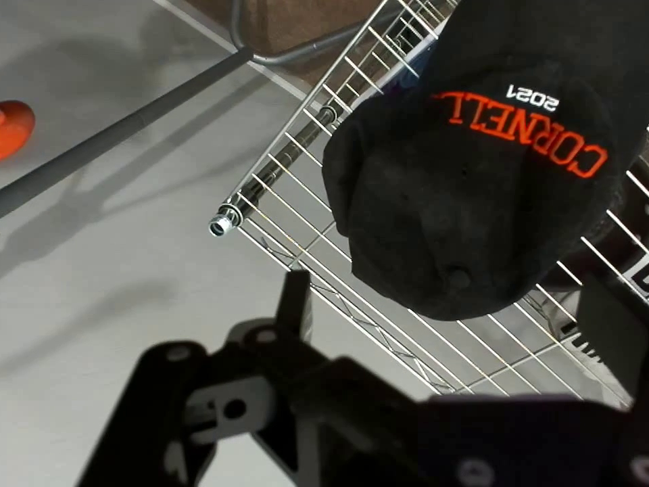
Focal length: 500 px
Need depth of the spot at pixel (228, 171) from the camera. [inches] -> roughly 42.4 inches
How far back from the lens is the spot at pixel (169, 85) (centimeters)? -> roughly 118.6 centimeters
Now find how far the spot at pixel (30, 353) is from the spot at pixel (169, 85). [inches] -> roughly 28.8 inches
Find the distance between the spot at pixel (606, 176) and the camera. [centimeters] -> roughly 30.1 centimeters
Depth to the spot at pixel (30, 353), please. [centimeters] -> roughly 66.1 centimeters
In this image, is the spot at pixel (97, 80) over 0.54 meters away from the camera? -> yes
